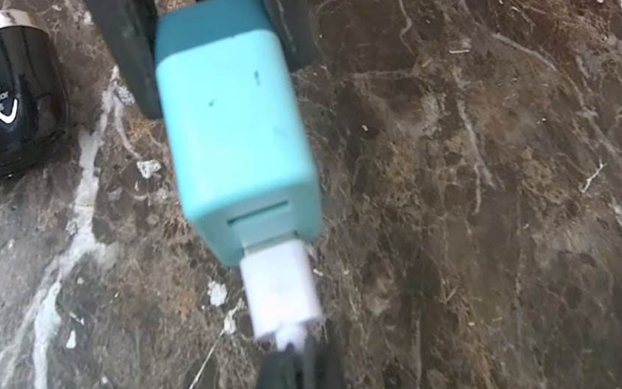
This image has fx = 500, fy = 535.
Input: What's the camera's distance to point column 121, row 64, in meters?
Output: approx. 0.099m
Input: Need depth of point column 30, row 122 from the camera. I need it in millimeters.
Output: approx. 205mm
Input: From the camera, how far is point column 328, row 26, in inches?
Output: approx. 10.9in
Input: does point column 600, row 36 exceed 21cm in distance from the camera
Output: yes
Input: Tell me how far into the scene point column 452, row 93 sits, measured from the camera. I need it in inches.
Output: approx. 10.8in
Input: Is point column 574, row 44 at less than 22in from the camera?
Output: yes
